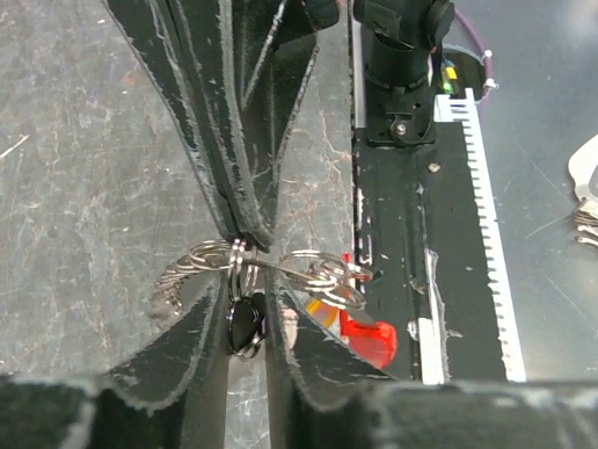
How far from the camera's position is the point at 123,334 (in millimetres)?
434

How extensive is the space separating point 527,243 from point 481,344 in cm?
11.0

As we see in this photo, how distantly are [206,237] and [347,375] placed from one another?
1.360ft

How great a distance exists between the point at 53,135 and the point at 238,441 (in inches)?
15.44

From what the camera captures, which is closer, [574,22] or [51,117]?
[51,117]

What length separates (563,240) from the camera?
475mm

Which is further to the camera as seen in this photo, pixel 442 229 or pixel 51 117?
pixel 51 117

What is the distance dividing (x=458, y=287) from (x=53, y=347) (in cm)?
36.2

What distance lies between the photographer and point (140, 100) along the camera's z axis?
1.880 ft

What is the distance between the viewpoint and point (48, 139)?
1.790 ft

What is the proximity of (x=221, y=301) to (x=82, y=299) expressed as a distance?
38.2cm

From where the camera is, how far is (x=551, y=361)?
42.1cm

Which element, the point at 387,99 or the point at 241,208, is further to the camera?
the point at 387,99

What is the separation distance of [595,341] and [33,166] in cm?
56.5

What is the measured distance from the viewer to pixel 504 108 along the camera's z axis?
1.820 feet

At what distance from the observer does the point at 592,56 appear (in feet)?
1.93

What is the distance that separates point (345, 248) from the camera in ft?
1.56

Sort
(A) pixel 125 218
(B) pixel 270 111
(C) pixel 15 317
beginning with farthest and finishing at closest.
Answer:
1. (A) pixel 125 218
2. (C) pixel 15 317
3. (B) pixel 270 111

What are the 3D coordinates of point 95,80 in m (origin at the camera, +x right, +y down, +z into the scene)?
(-0.250, -0.176, 0.591)

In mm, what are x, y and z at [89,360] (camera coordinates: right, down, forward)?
(-183, 119, 423)

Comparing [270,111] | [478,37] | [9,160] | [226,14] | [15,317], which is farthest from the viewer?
[478,37]

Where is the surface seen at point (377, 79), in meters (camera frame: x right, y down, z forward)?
(0.083, -0.157, 0.551)

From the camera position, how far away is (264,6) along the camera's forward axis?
0.15 metres
